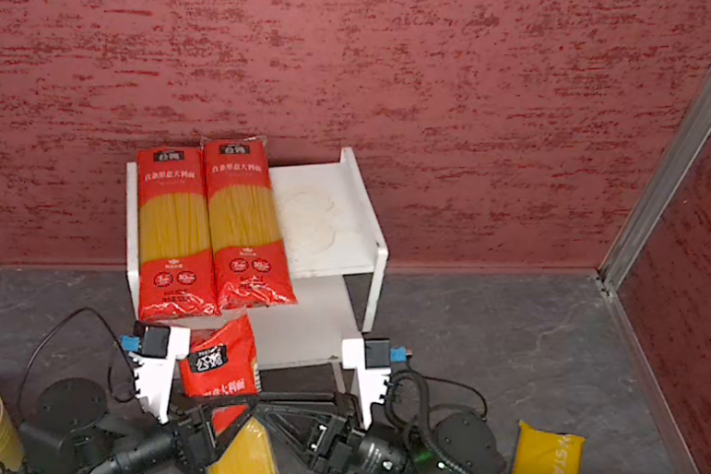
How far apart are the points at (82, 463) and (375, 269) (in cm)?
40.0
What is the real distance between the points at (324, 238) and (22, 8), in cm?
51.6
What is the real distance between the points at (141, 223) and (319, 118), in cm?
37.3
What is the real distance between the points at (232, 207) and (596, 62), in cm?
58.3
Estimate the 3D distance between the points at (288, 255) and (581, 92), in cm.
55.5
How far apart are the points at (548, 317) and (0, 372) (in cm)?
93.8
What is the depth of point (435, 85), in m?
0.971
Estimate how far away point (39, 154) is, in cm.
107.6
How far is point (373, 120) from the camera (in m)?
1.015
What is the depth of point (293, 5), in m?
0.880
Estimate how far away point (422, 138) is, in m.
1.041
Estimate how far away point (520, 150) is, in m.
1.064
